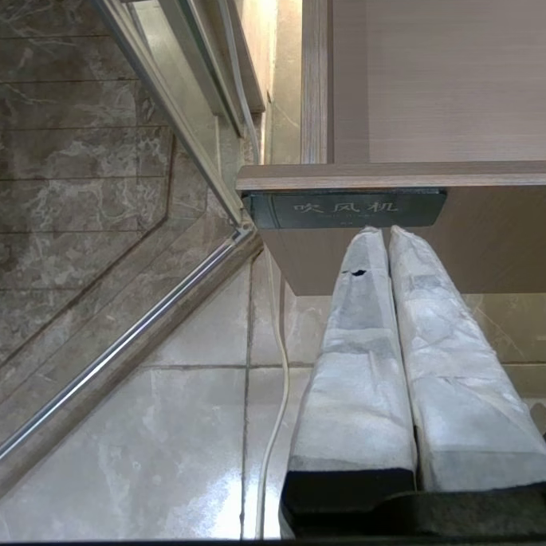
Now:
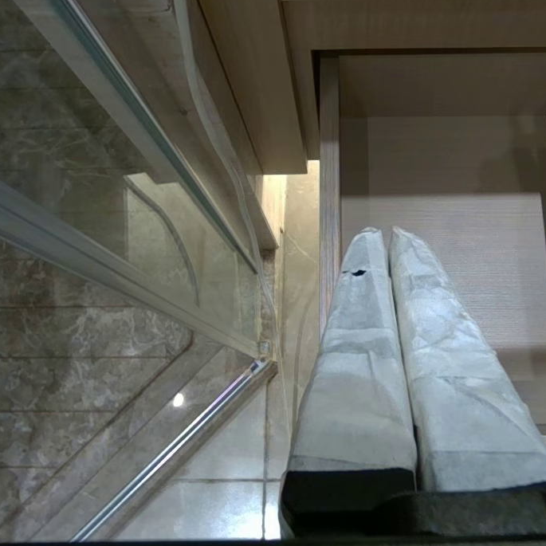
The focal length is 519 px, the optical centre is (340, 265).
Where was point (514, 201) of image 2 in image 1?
out of view
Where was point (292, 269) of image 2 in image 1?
[281, 140]
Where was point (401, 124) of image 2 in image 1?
out of view
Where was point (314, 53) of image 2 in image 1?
out of view
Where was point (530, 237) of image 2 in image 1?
out of view
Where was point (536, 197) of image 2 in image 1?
out of view
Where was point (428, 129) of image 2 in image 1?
out of view
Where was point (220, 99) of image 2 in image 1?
out of view
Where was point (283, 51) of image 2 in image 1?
out of view
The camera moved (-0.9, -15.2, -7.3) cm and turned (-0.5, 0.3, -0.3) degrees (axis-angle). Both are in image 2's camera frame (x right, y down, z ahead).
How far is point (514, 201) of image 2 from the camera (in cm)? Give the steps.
In image 1: out of view, so can't triangulate
Estimated depth ~ 47.1 cm
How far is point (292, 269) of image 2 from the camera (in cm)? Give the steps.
In image 1: (281, 140)
Lens distortion: small
Corrected for the turn = (281, 140) rotated by (0.5, -0.3, 0.3) degrees = (279, 135)
Disparity in y = 135 - 269 = -134 px
Pixels from centre = 135 - 265 = -130 px
Depth = (focal length * move down - pixels from centre * move ahead) / disparity = (519 * (-15.2) - (-130) * (-7.3)) / (-134) = (-7888.8 - 949) / (-134) = -8837.8 / (-134) = 66.0 cm
